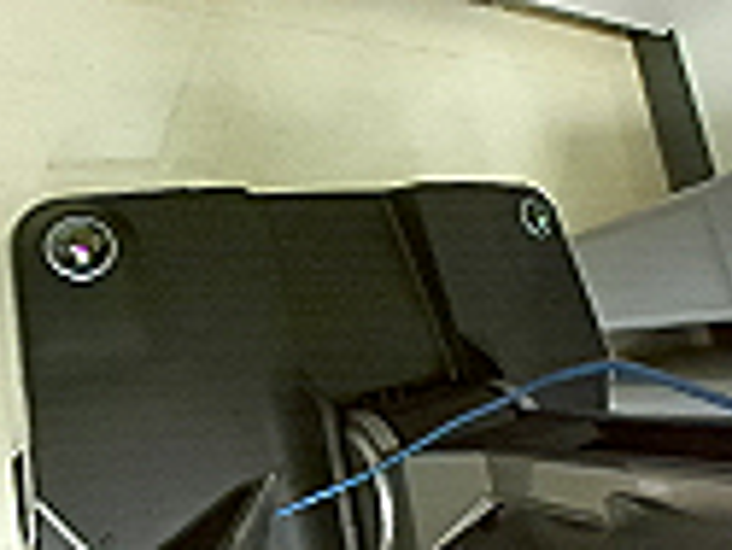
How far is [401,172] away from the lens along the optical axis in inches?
39.11

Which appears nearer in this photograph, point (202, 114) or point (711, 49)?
point (202, 114)

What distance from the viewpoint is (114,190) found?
2.429ft

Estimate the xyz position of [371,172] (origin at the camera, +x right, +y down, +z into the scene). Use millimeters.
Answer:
(10, -185, 962)

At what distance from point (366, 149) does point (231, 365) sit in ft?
1.97

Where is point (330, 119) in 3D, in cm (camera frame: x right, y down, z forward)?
(-6.3, -27.6, 94.5)

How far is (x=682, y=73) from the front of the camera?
4.406ft

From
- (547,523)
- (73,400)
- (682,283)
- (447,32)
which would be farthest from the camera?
(447,32)

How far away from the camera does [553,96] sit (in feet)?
4.11

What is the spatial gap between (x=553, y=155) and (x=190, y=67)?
792mm

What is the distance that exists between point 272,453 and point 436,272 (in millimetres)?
273

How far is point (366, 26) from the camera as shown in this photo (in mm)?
1027

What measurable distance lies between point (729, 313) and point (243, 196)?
0.77 metres

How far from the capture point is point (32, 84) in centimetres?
72.0

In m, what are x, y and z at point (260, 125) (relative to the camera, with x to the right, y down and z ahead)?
(-0.174, -0.247, 0.876)

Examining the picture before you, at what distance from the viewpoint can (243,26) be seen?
90.2cm

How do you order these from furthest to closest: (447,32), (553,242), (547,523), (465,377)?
1. (447,32)
2. (553,242)
3. (465,377)
4. (547,523)

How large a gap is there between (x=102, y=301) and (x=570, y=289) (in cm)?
55.3

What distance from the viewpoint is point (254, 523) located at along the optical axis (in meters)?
0.11

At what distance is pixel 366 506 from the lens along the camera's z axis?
1.360 ft

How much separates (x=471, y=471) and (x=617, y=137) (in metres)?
1.23

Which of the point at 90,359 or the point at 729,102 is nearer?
the point at 90,359

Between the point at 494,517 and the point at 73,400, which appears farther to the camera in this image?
the point at 73,400
